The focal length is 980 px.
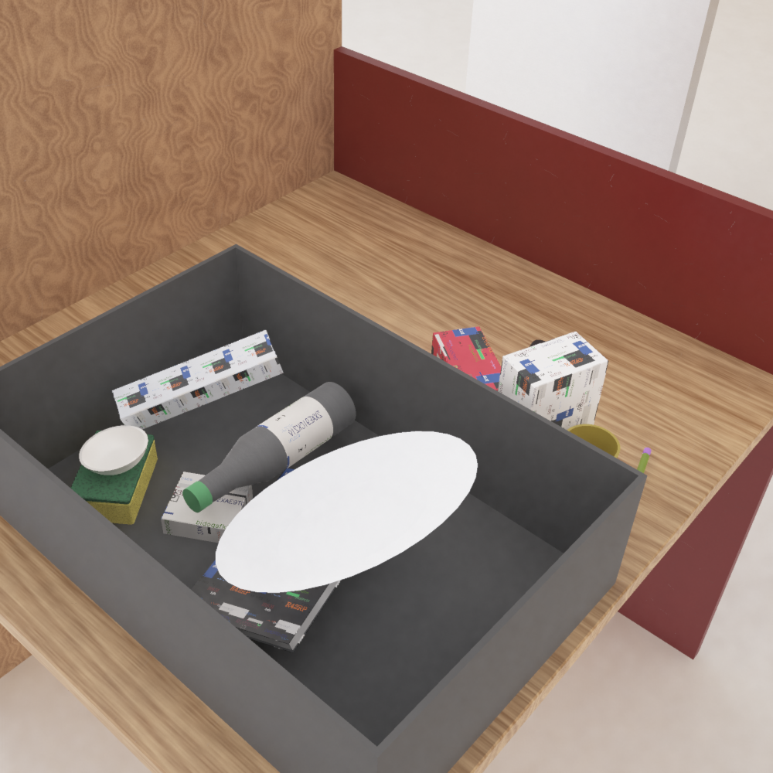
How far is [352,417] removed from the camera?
1186 mm

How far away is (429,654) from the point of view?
99.7 centimetres

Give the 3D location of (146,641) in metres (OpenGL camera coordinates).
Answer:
(-0.240, -0.256, -0.980)

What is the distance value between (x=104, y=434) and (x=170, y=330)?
0.538 ft

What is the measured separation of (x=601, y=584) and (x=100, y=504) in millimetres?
554

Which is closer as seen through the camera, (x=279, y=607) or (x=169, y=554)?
(x=279, y=607)

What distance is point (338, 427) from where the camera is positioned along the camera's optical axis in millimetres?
1169

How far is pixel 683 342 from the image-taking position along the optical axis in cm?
140.8

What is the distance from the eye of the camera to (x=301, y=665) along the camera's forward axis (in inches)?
38.68

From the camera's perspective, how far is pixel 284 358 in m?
1.30

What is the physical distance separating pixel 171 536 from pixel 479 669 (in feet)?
1.40

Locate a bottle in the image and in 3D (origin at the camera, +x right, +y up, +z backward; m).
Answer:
(276, 444), at (-0.124, -0.066, -1.105)

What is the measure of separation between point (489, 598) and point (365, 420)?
11.75 inches

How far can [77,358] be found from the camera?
1.13 meters

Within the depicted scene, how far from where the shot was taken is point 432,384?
1115 mm

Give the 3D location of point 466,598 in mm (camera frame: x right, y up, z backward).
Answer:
(86, -228, -1051)

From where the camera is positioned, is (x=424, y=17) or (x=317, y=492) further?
(x=424, y=17)

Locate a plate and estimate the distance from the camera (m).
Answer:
(346, 512), 0.937 m

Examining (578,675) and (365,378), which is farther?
(578,675)
